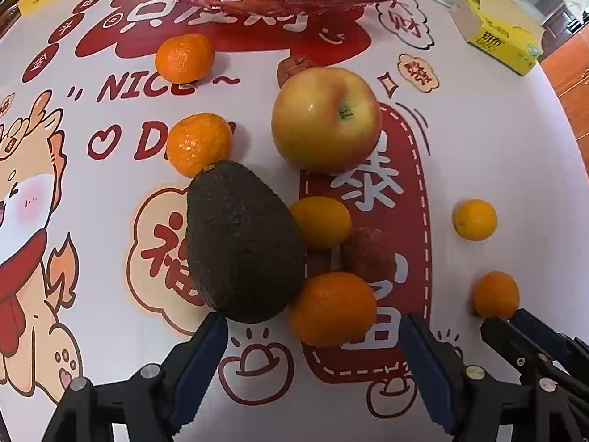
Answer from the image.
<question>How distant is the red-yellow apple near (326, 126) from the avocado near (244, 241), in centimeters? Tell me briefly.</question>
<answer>As the crow flies, the avocado near (244, 241) to the red-yellow apple near (326, 126) is 7.1 centimeters.</answer>
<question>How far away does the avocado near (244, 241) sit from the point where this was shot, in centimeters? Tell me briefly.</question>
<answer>The range from the camera to the avocado near (244, 241) is 10.8 centimeters.</answer>
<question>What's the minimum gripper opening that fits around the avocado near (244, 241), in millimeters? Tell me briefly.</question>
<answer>In reality, the avocado near (244, 241) is 53 millimeters wide.</answer>
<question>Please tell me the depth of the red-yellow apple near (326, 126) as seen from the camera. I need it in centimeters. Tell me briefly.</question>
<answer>The camera sees the red-yellow apple near (326, 126) at a depth of 12.9 centimeters.</answer>
